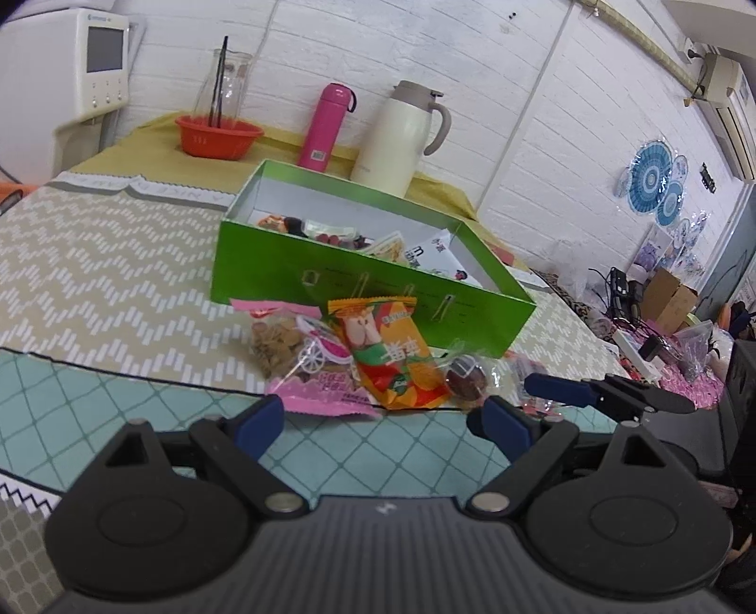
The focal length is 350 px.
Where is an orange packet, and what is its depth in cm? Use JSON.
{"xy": [392, 354], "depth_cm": 25.4}
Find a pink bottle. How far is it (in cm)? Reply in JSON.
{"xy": [326, 128], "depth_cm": 64.9}
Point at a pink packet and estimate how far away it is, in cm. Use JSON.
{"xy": [303, 359], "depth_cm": 18.1}
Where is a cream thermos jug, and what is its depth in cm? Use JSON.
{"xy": [402, 137], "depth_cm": 66.5}
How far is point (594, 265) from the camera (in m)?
1.085
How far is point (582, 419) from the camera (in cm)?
31.3
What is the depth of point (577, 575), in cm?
3.7
